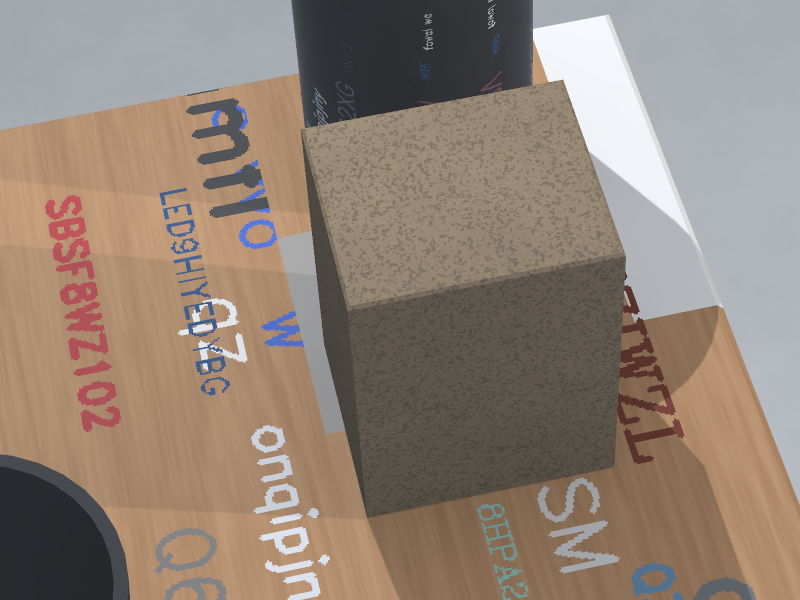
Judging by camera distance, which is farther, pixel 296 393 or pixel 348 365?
pixel 296 393

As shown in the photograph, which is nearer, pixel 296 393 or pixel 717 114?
pixel 296 393

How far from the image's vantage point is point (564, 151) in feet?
1.895

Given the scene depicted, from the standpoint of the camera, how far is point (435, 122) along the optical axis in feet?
1.920

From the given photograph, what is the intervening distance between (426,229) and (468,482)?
0.278ft

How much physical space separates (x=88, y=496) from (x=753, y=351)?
3.587 feet

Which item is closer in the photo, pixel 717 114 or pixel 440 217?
pixel 440 217

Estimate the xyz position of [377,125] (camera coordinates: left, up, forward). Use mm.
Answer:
(5, 43, 585)

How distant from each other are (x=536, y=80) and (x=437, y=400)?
0.159 metres

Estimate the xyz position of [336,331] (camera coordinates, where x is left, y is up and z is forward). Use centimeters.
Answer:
(1.6, -0.8, 60.0)

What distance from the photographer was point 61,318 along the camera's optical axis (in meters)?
0.667

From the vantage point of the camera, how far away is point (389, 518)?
24.50 inches

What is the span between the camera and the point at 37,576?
0.525 metres

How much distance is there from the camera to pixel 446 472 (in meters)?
0.613

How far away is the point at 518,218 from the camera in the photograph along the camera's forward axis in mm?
566

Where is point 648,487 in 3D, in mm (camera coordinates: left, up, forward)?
(-65, -49, 625)

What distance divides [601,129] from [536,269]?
0.506ft

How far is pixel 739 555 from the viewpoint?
61.1cm

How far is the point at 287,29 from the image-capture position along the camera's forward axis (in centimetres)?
173.9

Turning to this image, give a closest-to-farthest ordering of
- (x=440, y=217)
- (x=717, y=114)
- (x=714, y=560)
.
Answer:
(x=440, y=217), (x=714, y=560), (x=717, y=114)

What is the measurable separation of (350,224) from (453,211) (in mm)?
25

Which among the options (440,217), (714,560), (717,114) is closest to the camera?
(440,217)

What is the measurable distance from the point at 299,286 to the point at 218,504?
7.4 centimetres
